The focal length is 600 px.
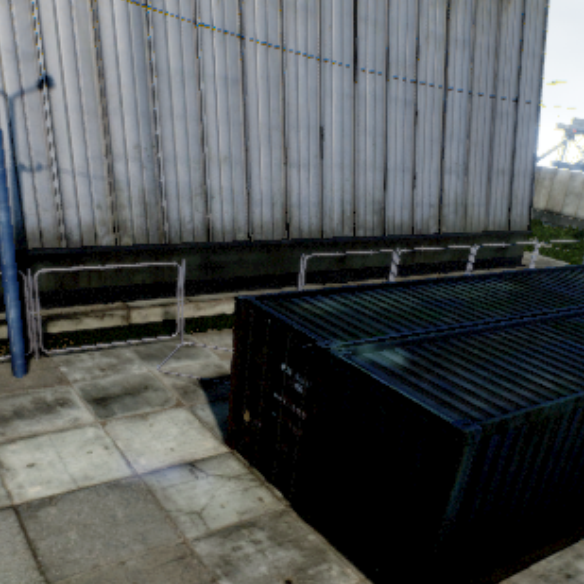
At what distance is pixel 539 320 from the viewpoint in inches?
446

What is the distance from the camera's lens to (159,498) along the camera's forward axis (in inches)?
378

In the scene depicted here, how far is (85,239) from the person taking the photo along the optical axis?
16.9 meters

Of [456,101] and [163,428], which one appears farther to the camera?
[456,101]

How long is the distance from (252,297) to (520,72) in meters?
20.6

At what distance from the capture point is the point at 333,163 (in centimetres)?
2159

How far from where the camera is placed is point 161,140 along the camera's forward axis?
59.3 feet

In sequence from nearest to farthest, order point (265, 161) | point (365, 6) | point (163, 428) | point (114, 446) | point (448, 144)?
point (114, 446), point (163, 428), point (265, 161), point (365, 6), point (448, 144)

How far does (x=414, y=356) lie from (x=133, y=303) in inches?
418

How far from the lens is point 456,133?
81.7ft

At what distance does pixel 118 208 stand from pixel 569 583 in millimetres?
14232

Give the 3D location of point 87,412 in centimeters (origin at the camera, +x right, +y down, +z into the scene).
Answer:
(-421, 253, 1211)

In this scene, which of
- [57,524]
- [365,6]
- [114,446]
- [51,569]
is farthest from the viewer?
[365,6]

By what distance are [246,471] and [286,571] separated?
8.71 feet

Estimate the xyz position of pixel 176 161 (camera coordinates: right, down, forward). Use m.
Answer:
(-3.33, -3.56, 18.34)

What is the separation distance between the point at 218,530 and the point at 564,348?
21.1 feet

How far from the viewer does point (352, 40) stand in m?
21.7

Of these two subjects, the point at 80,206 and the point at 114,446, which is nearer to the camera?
the point at 114,446

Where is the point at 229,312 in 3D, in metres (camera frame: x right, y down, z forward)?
(-1.97, 0.78, 19.15)

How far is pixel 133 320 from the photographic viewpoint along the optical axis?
17.3m

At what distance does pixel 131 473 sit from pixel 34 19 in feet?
38.4

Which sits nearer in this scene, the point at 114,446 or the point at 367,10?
the point at 114,446

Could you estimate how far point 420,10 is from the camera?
76.2ft
